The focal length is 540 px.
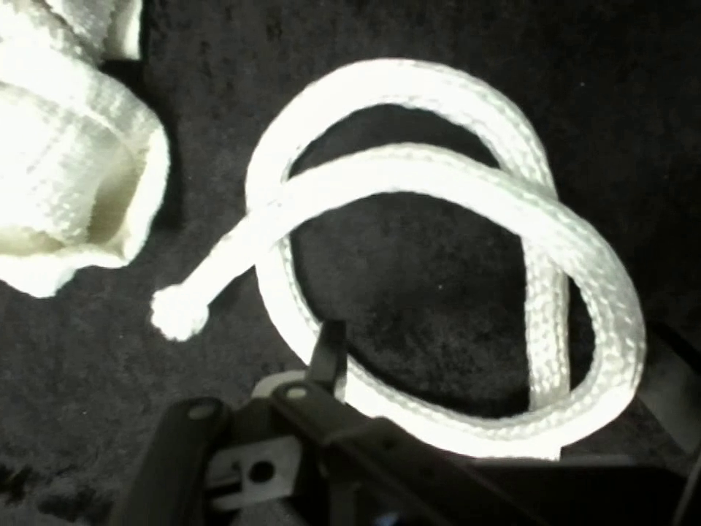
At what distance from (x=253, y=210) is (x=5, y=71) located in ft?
0.25

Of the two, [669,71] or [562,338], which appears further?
[562,338]

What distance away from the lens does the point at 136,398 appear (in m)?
0.24

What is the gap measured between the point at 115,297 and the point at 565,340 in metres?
0.18

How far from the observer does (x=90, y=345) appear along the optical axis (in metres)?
0.24

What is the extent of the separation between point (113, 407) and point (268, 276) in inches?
4.45

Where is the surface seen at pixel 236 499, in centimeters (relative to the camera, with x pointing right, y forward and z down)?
(-2.4, 11.4, 4.9)

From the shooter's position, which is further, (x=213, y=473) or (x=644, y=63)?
(x=644, y=63)

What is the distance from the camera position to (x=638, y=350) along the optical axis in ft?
0.49

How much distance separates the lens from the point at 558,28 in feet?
0.49

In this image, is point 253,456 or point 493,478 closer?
point 493,478

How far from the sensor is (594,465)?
9.3cm

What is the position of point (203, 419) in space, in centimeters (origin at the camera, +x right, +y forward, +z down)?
(-2.8, 10.6, 3.0)

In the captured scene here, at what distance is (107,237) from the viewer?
0.19 meters

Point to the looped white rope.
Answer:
[396,168]

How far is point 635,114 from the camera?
0.15m

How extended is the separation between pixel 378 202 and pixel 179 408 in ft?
0.32

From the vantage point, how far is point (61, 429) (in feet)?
0.87
